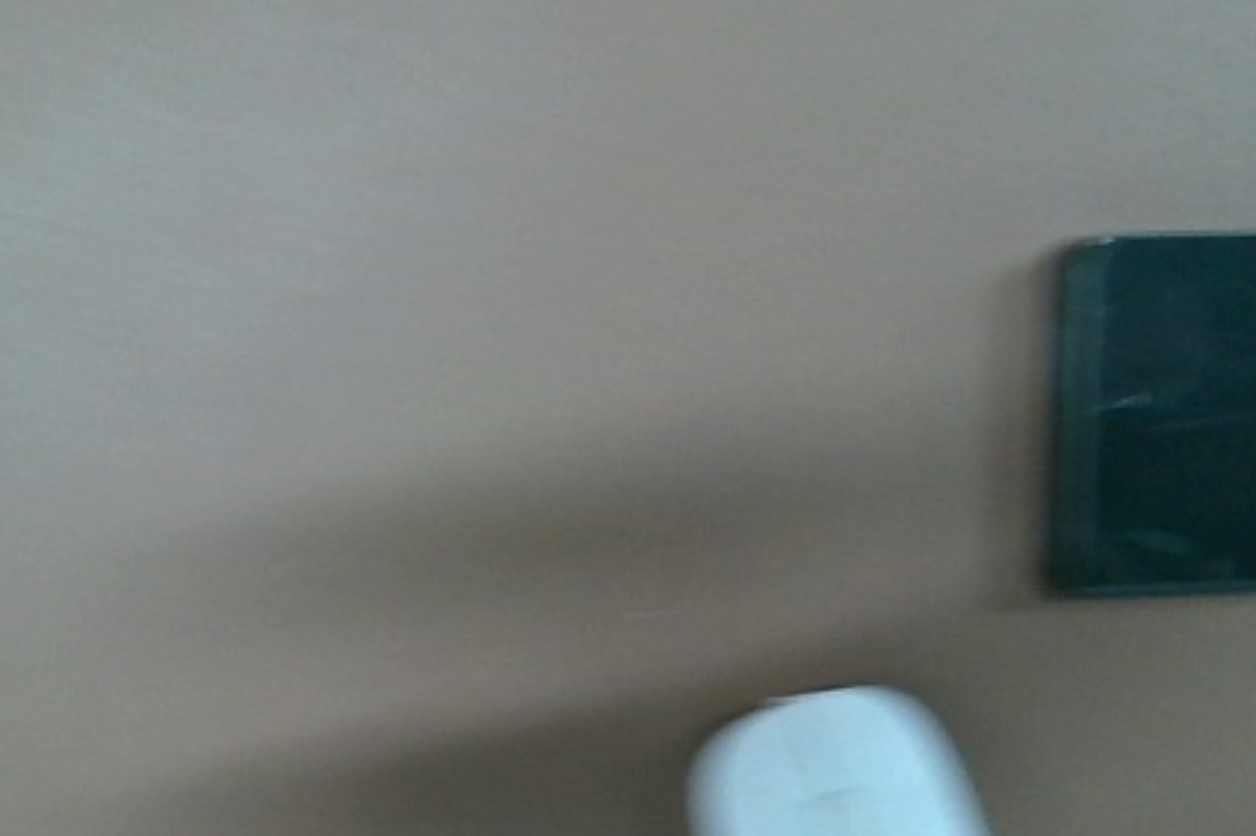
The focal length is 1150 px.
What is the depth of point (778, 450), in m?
0.270
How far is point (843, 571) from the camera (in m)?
0.275
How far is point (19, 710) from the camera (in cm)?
26.7
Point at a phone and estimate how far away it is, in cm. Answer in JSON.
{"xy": [1213, 382], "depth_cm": 25.8}
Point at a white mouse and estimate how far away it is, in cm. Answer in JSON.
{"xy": [831, 799], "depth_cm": 26.4}
